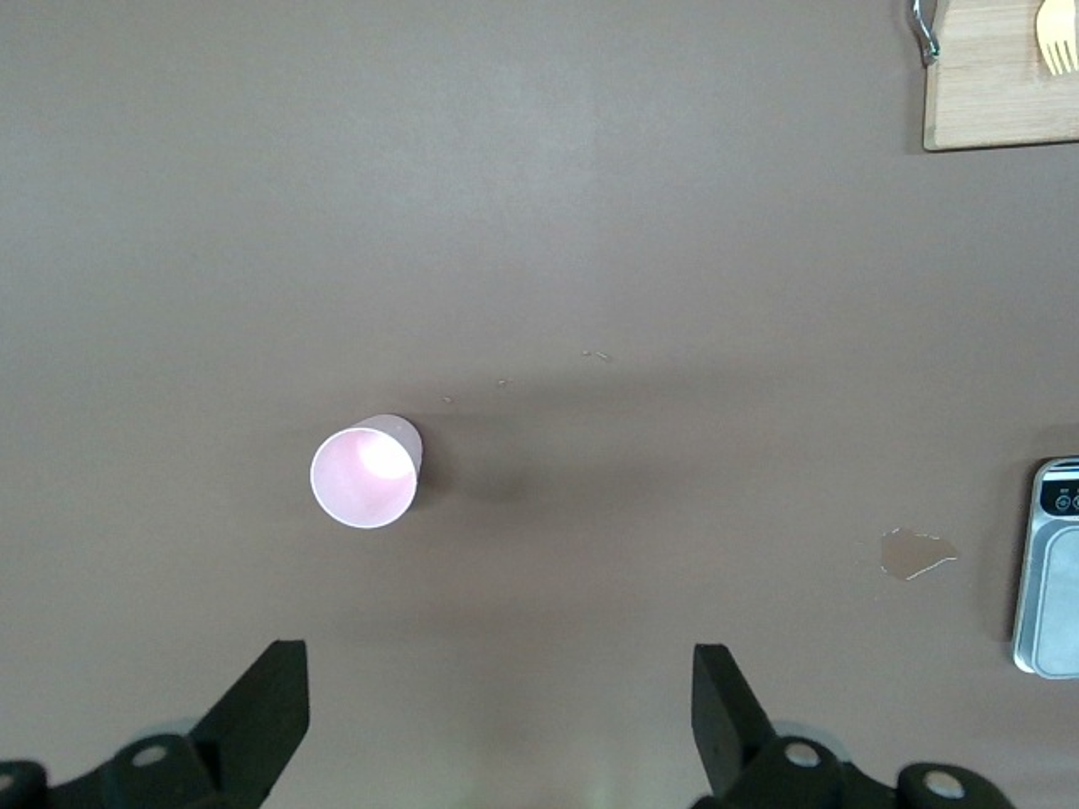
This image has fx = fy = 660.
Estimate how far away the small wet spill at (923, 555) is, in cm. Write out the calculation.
Physical size ≈ 6.9 cm
Edge pixels: (882, 555), (958, 555)
Size in the image = 958 − 882 = 76 px
Distance from the camera = focal length × physical size / size in the image = 660 × 6.9 / 76 = 59.9 cm
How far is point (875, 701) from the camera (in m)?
0.615
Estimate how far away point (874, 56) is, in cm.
47.9
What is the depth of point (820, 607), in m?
0.590
